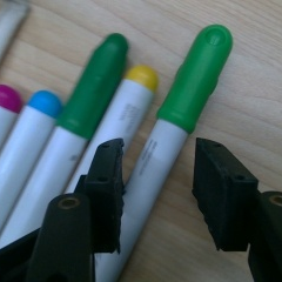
**Question:** is the green-capped marker located at (196,65) thinner than 1.7 inches across
True or false?
**Answer:** True

**Question:** Where along the depth axis is the green-capped marker located at (196,65), counting from the camera (inches)? Digits only.
**Answer:** 4.2

**Question:** What is the maximum extent of the green-capped marker located at (196,65) (inches)? Digits only.
**Answer:** 1.8

